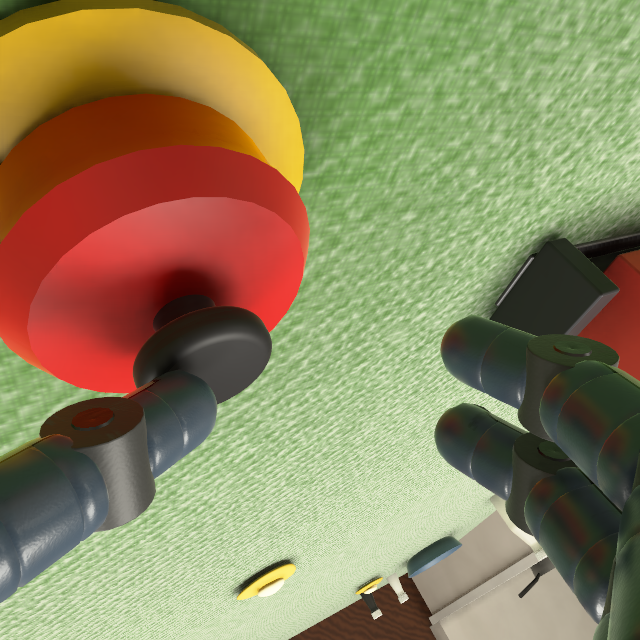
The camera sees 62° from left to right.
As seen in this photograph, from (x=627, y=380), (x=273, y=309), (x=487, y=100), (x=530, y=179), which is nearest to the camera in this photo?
(x=627, y=380)

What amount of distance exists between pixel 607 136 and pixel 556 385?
0.249 meters

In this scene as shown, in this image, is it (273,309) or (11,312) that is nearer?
(11,312)

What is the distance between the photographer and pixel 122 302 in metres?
0.132

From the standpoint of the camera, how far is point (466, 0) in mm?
178

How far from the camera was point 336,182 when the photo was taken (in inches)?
8.44

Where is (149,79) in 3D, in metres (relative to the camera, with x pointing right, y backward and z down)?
(-0.044, -0.136, -0.062)

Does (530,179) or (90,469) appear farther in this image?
(530,179)

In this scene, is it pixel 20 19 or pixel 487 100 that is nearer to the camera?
pixel 20 19

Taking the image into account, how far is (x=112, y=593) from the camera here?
474 millimetres

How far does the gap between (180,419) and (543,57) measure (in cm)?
20.5

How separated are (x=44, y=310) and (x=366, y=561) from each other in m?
1.125

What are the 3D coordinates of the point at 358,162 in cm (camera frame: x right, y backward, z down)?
(1.5, -21.2, -6.3)

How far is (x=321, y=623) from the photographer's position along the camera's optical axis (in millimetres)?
2870

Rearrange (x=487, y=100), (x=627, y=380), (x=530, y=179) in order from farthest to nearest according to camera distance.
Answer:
(x=530, y=179), (x=487, y=100), (x=627, y=380)

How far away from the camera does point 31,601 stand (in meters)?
0.397

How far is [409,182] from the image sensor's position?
23.6 cm

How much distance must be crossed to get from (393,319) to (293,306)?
0.285 feet

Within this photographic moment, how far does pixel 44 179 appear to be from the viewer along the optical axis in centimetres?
12.0

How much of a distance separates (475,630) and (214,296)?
3.384m

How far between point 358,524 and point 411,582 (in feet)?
8.931

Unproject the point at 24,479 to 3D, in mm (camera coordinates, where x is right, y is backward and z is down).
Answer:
(-47, -84, 25)

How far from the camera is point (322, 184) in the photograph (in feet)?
0.693
